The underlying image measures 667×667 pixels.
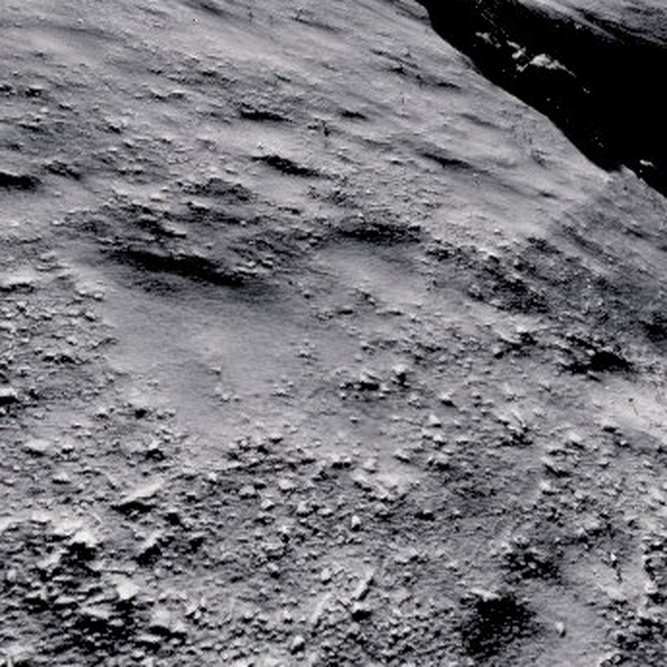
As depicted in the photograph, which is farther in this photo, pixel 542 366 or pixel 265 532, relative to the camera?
pixel 542 366

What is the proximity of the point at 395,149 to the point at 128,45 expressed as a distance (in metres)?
3.14

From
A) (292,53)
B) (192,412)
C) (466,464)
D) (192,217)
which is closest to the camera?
(192,412)

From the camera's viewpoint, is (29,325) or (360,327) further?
(360,327)

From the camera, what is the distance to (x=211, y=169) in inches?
206

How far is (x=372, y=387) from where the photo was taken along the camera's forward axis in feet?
12.7

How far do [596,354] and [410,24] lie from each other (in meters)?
9.57

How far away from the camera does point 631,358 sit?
211 inches

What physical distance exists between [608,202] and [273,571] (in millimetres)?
6955

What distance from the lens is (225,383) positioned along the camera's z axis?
141 inches

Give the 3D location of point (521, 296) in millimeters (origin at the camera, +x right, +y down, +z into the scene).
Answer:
(1653, -340, 5337)

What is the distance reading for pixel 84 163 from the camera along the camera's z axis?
4.79m

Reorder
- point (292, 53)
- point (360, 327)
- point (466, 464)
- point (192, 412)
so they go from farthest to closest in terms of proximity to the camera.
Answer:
1. point (292, 53)
2. point (360, 327)
3. point (466, 464)
4. point (192, 412)

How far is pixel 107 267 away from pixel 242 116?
9.40 feet

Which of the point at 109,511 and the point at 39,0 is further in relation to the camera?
the point at 39,0

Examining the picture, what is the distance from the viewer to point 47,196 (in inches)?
172

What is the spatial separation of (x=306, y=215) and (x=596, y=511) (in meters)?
3.06

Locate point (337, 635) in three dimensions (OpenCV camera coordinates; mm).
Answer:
(26, 1274, 2774)

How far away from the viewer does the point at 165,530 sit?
2.90m

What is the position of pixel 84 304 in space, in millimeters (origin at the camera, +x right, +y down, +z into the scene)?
(-1467, -190, 3736)

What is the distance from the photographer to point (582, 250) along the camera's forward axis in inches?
258

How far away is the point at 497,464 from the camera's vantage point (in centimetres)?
371

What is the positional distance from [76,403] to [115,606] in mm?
1055
